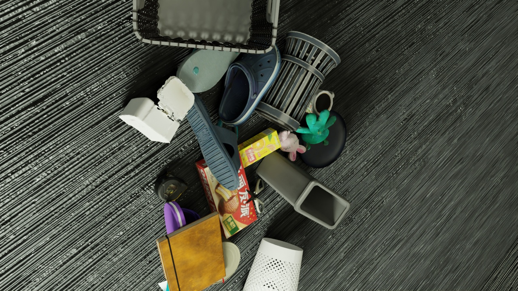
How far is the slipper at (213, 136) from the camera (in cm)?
92.3
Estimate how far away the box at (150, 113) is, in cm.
84.3
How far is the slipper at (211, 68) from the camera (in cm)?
92.7
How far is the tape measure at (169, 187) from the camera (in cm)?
94.7
